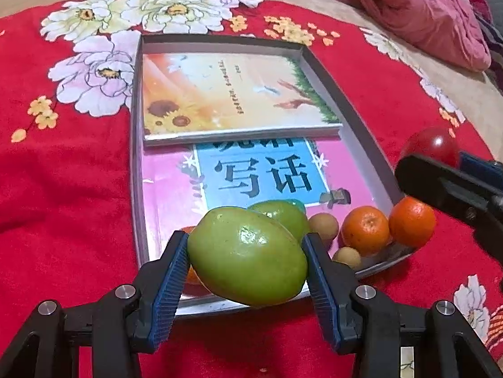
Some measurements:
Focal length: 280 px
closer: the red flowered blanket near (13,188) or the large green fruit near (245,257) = large green fruit
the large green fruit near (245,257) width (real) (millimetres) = 49
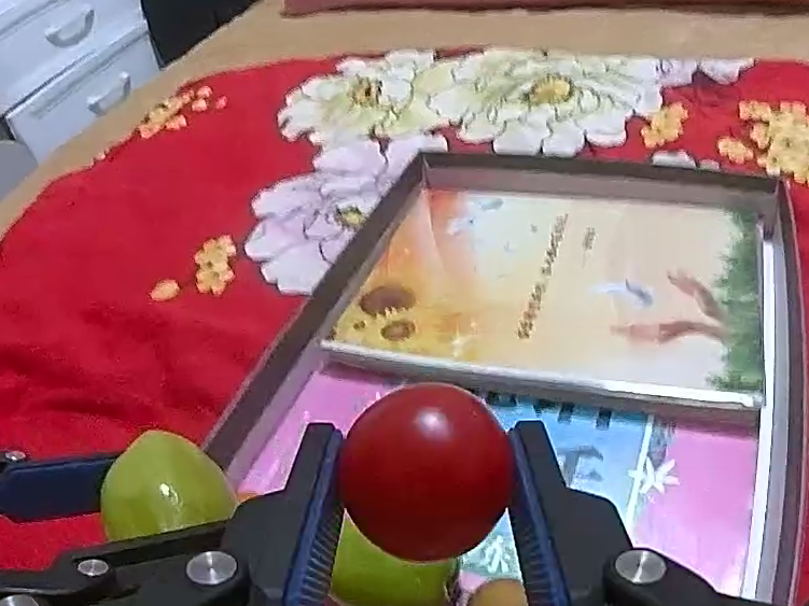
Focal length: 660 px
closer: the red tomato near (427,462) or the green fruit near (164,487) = red tomato
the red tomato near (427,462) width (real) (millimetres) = 29
